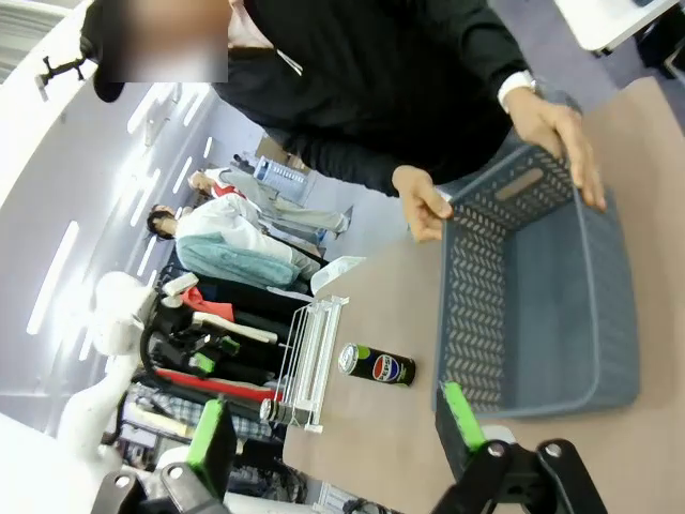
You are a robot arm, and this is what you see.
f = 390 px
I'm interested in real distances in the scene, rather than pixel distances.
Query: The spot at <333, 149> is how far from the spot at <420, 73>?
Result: 0.222 m
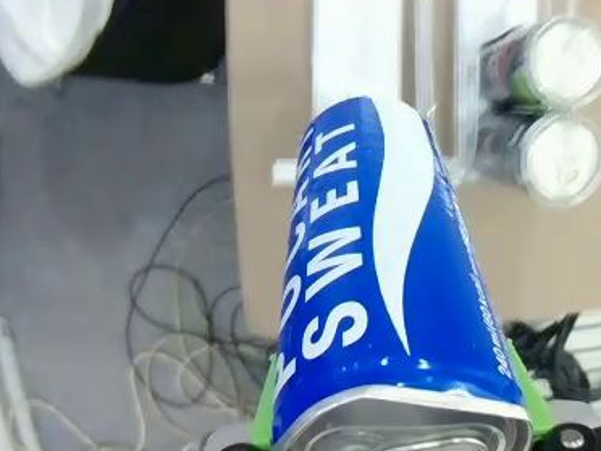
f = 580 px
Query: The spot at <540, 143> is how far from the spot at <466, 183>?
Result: 0.149 m
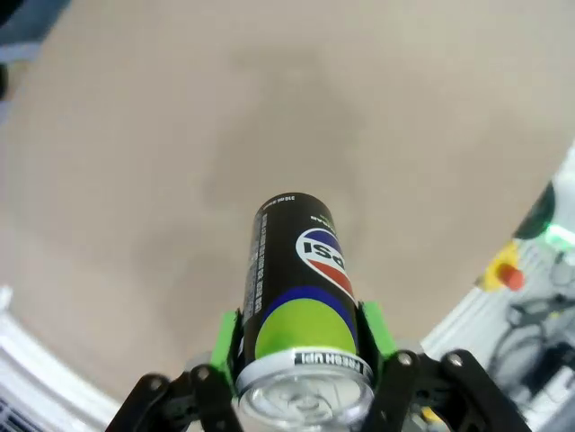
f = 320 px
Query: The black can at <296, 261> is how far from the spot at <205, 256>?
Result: 0.209 m
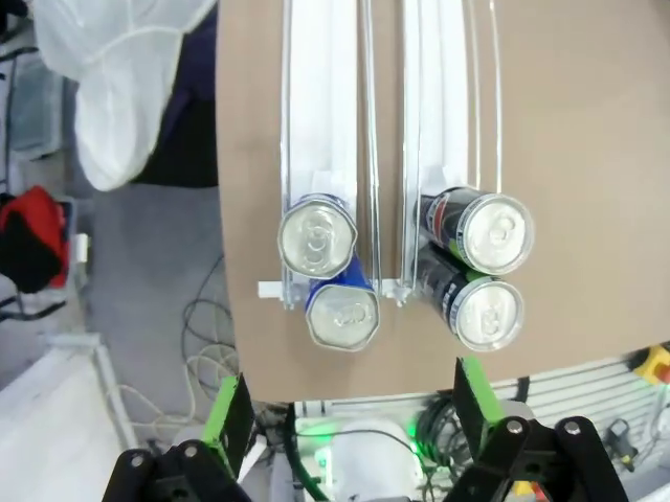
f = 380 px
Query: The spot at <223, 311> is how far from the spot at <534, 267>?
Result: 1.180 m
